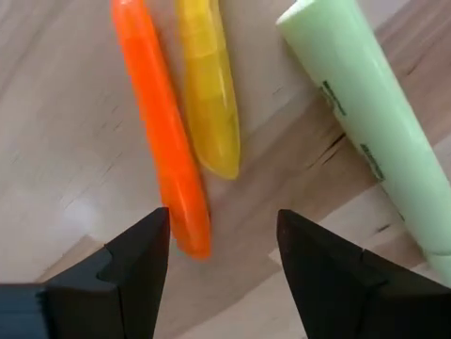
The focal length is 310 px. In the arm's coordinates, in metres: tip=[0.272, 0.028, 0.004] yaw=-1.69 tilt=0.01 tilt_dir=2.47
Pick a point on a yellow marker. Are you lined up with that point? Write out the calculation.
Yellow marker: at (210, 104)
Going straight down, the gripper lands at: (228, 215)
Error right in the picture ≈ -0.007 m
Error up in the picture ≈ 0.043 m
Picture right, in the arm's axes = (cos(yaw), sin(yaw)) = (cos(-1.69), sin(-1.69)) = (-0.119, -0.993)
Picture up, in the arm's axes = (-sin(yaw), cos(yaw)) = (0.993, -0.119)
Move = error right × picture right + error up × picture up = -0.007 × (-0.119, -0.993) + 0.043 × (0.993, -0.119) = (0.044, 0.002) m
New position = tip + move = (0.272, 0.028) + (0.044, 0.002) = (0.316, 0.030) m
Length of the move = √(0.044² + 0.002²) = 0.044 m
Lined up (within 0.02 m)? 0.044 ≥ 0.02, so no
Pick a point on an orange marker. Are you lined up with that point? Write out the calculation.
Orange marker: at (183, 198)
Going straight down, the gripper lands at: (228, 215)
Error right in the picture ≈ -0.017 m
Error up in the picture ≈ 0.012 m
Picture right, in the arm's axes = (cos(yaw), sin(yaw)) = (cos(-1.69), sin(-1.69)) = (-0.119, -0.993)
Picture up, in the arm's axes = (-sin(yaw), cos(yaw)) = (0.993, -0.119)
Move = error right × picture right + error up × picture up = -0.017 × (-0.119, -0.993) + 0.012 × (0.993, -0.119) = (0.014, 0.015) m
New position = tip + move = (0.272, 0.028) + (0.014, 0.015) = (0.286, 0.043) m
Length of the move = √(0.014² + 0.015²) = 0.021 m
Lined up (within 0.02 m)? 0.021 ≥ 0.02, so no
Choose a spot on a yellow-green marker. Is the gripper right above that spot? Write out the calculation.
Yellow-green marker: at (323, 24)
Going straight down, the gripper lands at: (228, 215)
Error right in the picture ≈ 0.020 m
Error up in the picture ≈ 0.065 m
Picture right, in the arm's axes = (cos(yaw), sin(yaw)) = (cos(-1.69), sin(-1.69)) = (-0.119, -0.993)
Picture up, in the arm's axes = (-sin(yaw), cos(yaw)) = (0.993, -0.119)
Move = error right × picture right + error up × picture up = 0.020 × (-0.119, -0.993) + 0.065 × (0.993, -0.119) = (0.062, -0.028) m
New position = tip + move = (0.272, 0.028) + (0.062, -0.028) = (0.334, 0.000) m
Length of the move = √(0.062² + (-0.028)²) = 0.068 m
Lined up (within 0.02 m)? 0.068 ≥ 0.02, so no
